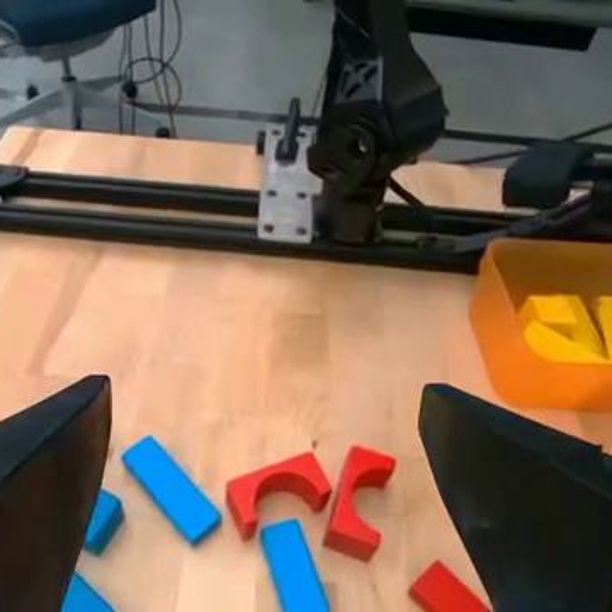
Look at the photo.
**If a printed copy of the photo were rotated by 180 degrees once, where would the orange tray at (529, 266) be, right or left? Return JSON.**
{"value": "left"}

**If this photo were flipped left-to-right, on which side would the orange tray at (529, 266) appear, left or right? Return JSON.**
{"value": "left"}

